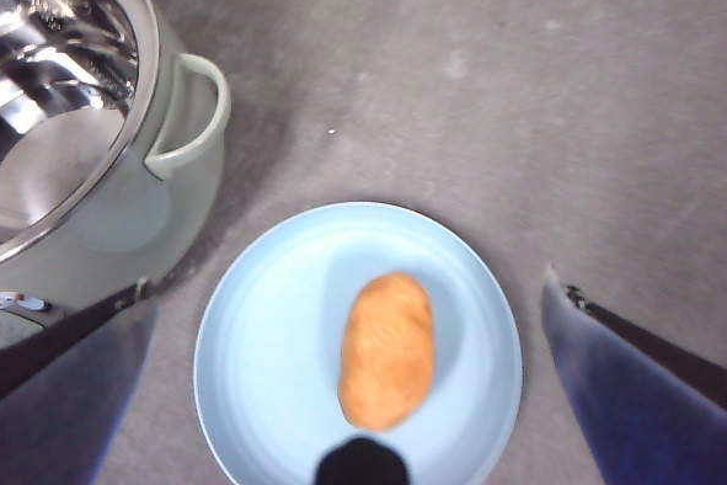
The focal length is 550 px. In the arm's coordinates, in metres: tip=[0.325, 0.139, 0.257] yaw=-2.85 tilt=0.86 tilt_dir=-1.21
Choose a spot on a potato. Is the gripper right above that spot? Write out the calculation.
Potato: at (388, 337)
Where the gripper would land: (372, 398)
Gap right in the picture ≈ 0.008 m
Gap up in the picture ≈ 0.031 m
Picture right, in the arm's axes = (cos(yaw), sin(yaw)) = (cos(-2.85), sin(-2.85)) = (-0.958, -0.287)
Picture up, in the arm's axes = (-sin(yaw), cos(yaw)) = (0.287, -0.958)
Move = gap right × picture right + gap up × picture up = 0.008 × (-0.958, -0.287) + 0.031 × (0.287, -0.958) = (0.001, -0.032) m
New position = tip + move = (0.325, 0.139) + (0.001, -0.032) = (0.326, 0.107) m
Distance to move = √(0.001² + (-0.032)²) = 0.032 m
Lined up (within 0.02 m)? 0.032 ≥ 0.02, so no
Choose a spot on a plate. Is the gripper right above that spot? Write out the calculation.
Plate: at (267, 346)
Where the gripper would land: (372, 398)
Gap right in the picture ≈ -0.070 m
Gap up in the picture ≈ 0.037 m
Picture right, in the arm's axes = (cos(yaw), sin(yaw)) = (cos(-2.85), sin(-2.85)) = (-0.958, -0.287)
Picture up, in the arm's axes = (-sin(yaw), cos(yaw)) = (0.287, -0.958)
Move = gap right × picture right + gap up × picture up = -0.070 × (-0.958, -0.287) + 0.037 × (0.287, -0.958) = (0.078, -0.015) m
New position = tip + move = (0.325, 0.139) + (0.078, -0.015) = (0.403, 0.124) m
Distance to move = √(0.078² + (-0.015)²) = 0.079 m
Lined up (within 0.02 m)? 0.079 ≥ 0.02, so no
